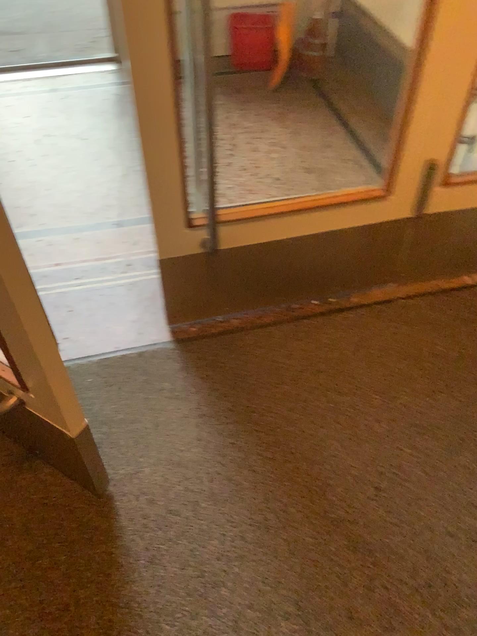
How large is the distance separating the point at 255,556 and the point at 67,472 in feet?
1.71

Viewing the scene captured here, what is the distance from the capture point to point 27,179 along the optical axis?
98.1 inches

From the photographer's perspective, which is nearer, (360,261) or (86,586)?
(86,586)

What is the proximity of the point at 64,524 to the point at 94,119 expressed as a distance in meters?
2.28

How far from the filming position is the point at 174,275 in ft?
5.51

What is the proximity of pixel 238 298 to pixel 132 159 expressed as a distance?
1.18 metres

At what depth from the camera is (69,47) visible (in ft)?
12.1

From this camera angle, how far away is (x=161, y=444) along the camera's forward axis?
59.3 inches

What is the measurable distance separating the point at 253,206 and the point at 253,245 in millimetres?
127

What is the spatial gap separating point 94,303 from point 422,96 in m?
1.25

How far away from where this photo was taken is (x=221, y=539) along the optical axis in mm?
1323

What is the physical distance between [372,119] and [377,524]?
7.18 ft

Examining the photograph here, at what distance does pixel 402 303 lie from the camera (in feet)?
6.25

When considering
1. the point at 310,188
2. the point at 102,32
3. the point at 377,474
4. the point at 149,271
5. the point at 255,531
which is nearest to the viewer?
the point at 255,531

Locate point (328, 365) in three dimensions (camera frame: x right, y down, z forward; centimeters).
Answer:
(29, 17, 171)

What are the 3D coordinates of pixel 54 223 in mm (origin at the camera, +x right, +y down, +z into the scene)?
(-775, -372, 2238)

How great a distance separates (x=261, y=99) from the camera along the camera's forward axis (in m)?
3.10

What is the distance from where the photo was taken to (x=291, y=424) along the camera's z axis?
1553 mm

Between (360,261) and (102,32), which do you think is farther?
(102,32)

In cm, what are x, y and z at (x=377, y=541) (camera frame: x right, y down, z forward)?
(35, 58, 132)

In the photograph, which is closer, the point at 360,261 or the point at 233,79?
the point at 360,261

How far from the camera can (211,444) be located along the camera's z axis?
59.4 inches

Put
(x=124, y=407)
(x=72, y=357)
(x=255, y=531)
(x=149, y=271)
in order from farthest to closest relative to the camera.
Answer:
(x=149, y=271)
(x=72, y=357)
(x=124, y=407)
(x=255, y=531)
